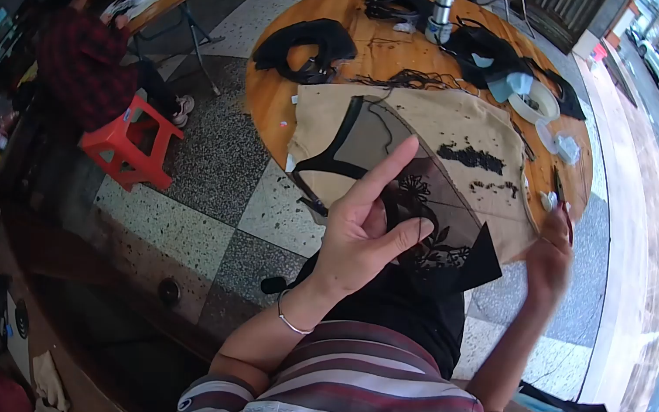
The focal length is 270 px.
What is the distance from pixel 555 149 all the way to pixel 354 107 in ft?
1.740

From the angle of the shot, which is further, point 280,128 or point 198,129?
point 198,129

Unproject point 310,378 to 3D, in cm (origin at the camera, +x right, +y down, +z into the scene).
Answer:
(-1.8, 15.8, 20.9)

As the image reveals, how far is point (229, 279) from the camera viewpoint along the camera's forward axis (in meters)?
1.081

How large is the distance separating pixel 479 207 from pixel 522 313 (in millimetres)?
198

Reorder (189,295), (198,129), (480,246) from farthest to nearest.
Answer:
(198,129), (189,295), (480,246)

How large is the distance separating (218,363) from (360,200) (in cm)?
27.3

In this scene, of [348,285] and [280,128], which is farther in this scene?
[280,128]

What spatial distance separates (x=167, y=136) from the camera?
3.920 ft

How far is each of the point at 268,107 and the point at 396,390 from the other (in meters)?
0.500

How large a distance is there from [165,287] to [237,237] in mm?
450

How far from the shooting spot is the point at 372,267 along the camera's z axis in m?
0.198

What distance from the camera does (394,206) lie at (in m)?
0.219

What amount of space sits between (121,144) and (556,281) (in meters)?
1.521

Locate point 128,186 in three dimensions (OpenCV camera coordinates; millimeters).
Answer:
(-1183, -128, 1245)

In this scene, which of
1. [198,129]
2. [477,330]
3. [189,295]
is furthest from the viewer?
[198,129]

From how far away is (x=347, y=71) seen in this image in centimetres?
51.6

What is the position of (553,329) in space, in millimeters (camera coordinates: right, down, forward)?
(1137, 608, 887)

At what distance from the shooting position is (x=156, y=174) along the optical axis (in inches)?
45.92

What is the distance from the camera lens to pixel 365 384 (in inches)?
8.14

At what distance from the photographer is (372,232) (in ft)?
0.779

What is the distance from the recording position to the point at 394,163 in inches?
7.57

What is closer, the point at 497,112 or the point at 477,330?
the point at 497,112
